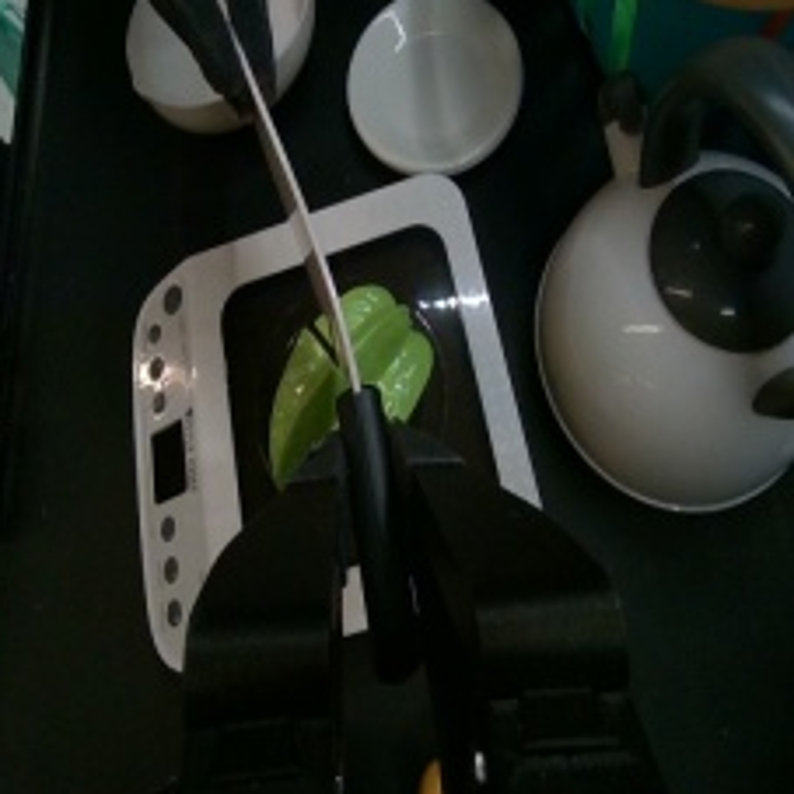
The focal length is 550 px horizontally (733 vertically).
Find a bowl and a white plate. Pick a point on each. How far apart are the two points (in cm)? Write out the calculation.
Bowl: at (169, 68), depth ≈ 34.9 cm
White plate: at (435, 78), depth ≈ 33.3 cm
Offset across the image ≈ 16.8 cm
Depth offset = 34.9 - 33.3 = 1.6 cm
Total distance = sqrt(offset across the image^2 + depth offset^2) = sqrt(16.8^2 + 1.6^2) = 16.9 cm
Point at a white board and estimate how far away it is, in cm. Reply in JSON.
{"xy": [225, 323], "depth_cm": 28.3}
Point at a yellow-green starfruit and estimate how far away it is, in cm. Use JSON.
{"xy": [376, 365], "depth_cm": 22.9}
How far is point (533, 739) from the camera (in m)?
0.068
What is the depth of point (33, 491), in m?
0.303
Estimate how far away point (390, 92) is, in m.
0.335
